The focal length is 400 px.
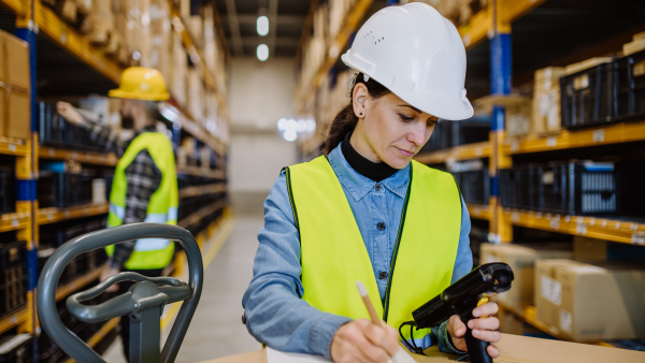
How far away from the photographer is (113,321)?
3.73 meters

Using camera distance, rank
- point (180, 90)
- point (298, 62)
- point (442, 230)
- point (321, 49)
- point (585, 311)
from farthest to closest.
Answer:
point (298, 62), point (321, 49), point (180, 90), point (585, 311), point (442, 230)

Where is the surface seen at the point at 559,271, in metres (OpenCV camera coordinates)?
(1.24, 0.47, 2.11)

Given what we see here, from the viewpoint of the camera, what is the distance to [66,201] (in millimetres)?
2900

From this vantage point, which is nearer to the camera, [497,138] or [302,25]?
[497,138]

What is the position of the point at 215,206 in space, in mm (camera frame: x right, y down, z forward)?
(-2910, 687, 10969)

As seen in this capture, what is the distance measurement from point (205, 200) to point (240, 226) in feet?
7.44

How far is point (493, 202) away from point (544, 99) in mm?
784

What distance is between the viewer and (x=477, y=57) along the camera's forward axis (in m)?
3.80

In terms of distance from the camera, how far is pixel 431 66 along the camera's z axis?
3.74ft

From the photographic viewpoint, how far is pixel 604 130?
1970mm

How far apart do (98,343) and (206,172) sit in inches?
252

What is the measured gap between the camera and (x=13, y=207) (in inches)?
92.4

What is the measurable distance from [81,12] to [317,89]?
683 cm

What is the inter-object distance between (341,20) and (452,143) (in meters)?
2.99

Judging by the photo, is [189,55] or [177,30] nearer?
[177,30]

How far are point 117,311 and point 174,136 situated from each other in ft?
19.0

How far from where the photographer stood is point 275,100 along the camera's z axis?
1692cm

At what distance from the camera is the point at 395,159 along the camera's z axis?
122 cm

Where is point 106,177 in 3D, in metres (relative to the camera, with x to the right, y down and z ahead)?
(-2.04, -0.04, 3.81)

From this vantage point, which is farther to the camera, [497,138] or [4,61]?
[497,138]

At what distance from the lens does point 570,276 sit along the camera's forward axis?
2.03 meters

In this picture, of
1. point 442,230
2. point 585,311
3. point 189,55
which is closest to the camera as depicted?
point 442,230
